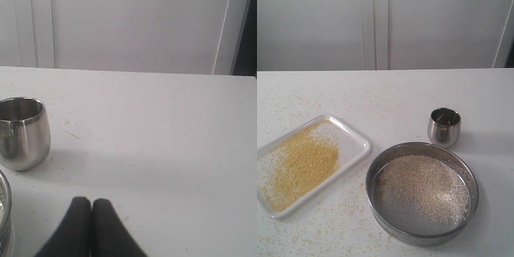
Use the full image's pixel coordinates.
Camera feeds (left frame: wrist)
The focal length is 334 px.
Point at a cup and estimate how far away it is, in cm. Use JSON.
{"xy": [18, 133], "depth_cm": 38.4}
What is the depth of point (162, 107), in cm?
56.9
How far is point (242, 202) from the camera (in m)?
0.37
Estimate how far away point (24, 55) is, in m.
1.10
